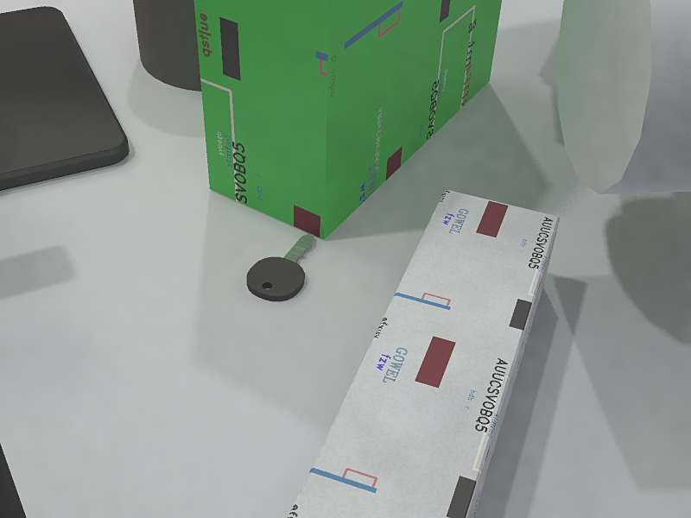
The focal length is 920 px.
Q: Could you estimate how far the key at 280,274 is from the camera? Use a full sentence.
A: The scene depth at the key at 280,274 is 35.9 centimeters.
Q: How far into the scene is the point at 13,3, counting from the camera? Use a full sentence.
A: Measured from the camera, the point at 13,3 is 52.8 centimeters away.
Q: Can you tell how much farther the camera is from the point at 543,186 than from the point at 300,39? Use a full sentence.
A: The distance from the camera to the point at 543,186 exceeds that to the point at 300,39 by 8.7 centimeters.
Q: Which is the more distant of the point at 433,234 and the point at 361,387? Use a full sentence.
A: Of the point at 433,234 and the point at 361,387, the more distant from the viewpoint is the point at 433,234.
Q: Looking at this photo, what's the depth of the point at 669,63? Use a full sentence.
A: In camera coordinates, the point at 669,63 has a depth of 26.2 centimeters.
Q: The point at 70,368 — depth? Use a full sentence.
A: The point at 70,368 has a depth from the camera of 32.4 centimeters.
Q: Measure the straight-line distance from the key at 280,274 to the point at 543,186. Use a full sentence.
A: The vector from the key at 280,274 to the point at 543,186 has a length of 13.2 centimeters.
